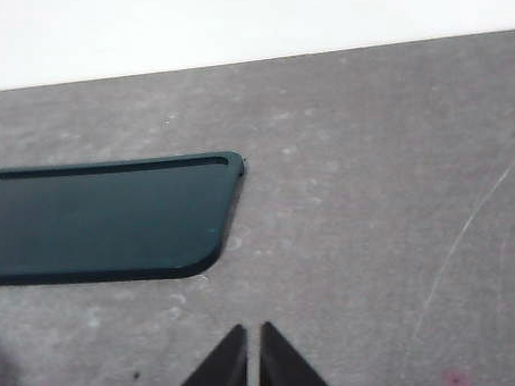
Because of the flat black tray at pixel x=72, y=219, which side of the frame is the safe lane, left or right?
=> right
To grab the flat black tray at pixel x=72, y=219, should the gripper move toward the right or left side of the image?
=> left
